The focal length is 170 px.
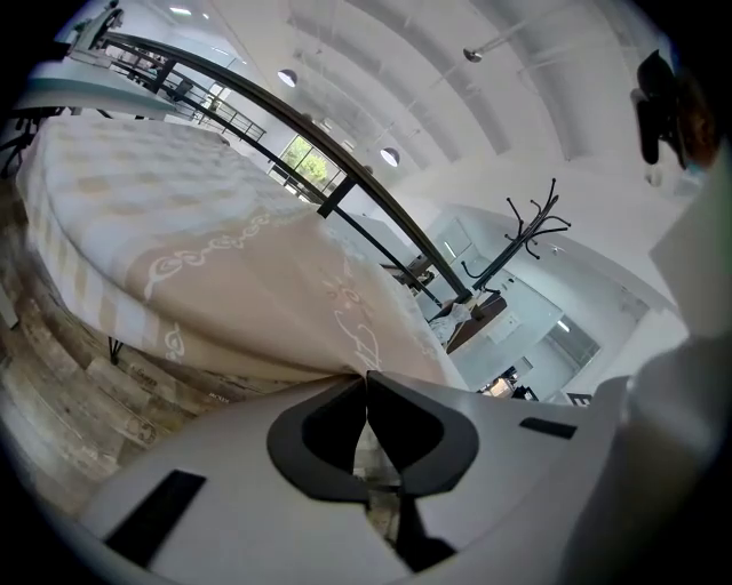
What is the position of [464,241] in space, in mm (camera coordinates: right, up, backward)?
(2382, 1146, -3713)

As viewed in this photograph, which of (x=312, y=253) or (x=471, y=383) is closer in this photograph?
(x=312, y=253)

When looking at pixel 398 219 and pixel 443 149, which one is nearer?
pixel 398 219

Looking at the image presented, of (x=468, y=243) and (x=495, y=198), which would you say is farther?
(x=468, y=243)

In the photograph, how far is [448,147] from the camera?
3.07 meters

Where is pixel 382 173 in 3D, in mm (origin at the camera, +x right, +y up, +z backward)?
(578, 3821, -5020)

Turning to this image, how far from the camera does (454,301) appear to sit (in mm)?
794

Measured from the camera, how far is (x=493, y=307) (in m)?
1.42

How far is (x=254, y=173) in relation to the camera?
0.42 m

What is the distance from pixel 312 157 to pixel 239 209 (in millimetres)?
6499

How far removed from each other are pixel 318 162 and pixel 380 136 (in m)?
2.27

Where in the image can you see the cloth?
(230,287)

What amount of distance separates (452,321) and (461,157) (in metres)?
4.35

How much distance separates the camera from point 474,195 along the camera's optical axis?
243.5 cm

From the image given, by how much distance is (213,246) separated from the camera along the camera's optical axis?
13.2 cm

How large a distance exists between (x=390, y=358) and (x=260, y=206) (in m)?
0.35

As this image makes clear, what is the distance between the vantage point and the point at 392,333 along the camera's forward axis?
301 mm

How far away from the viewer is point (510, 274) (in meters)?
3.16
